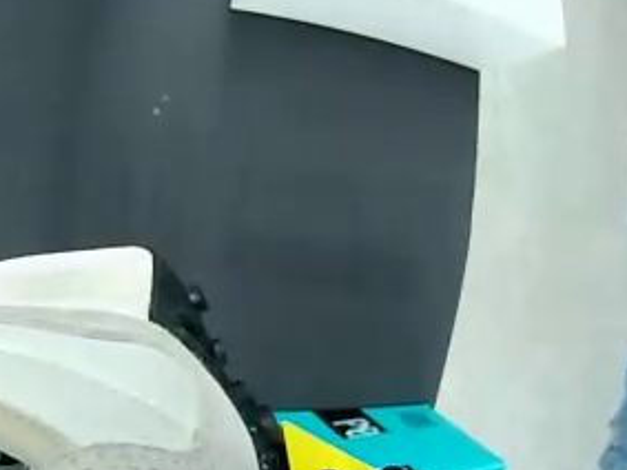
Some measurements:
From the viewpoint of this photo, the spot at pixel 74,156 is 0.38 m away.
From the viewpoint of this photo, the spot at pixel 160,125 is 0.40 m away.
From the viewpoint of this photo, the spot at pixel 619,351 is 1.96 m away.
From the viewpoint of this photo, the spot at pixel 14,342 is 0.06 m away.
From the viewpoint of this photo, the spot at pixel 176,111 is 0.41 m away.
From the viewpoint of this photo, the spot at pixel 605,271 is 1.83 m away.
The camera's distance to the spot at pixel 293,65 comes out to 0.44 m.
